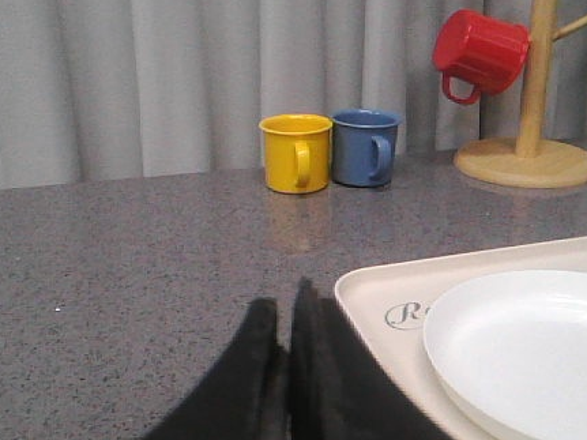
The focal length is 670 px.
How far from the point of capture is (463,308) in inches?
17.66

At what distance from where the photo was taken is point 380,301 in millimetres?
482

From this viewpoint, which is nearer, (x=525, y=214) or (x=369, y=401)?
(x=369, y=401)

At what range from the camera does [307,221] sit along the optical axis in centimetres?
63.0

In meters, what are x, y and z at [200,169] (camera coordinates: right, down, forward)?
(-0.107, -0.058, 0.770)

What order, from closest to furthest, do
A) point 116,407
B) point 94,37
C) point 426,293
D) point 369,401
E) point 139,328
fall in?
point 369,401
point 116,407
point 139,328
point 426,293
point 94,37

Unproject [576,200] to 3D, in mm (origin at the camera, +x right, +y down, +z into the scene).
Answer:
(280, -19, 661)

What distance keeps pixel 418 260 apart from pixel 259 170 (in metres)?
0.284

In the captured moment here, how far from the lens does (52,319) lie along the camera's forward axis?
474mm

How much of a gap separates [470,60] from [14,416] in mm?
516

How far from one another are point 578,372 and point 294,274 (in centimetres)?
21.8

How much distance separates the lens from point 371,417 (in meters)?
0.080

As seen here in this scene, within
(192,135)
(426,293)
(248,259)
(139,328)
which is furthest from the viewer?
(192,135)

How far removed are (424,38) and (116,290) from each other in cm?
48.2

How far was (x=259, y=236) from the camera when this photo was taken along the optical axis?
0.599m

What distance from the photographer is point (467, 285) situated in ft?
1.519

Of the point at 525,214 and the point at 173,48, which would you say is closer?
the point at 525,214

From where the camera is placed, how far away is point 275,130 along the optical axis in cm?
72.1

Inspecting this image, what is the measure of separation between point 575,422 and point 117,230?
16.40 inches

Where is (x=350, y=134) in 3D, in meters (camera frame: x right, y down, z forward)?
(0.060, -0.089, 0.691)

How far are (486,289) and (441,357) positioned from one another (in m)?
0.087

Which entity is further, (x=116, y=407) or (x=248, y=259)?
(x=248, y=259)

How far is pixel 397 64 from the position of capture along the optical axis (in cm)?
76.7
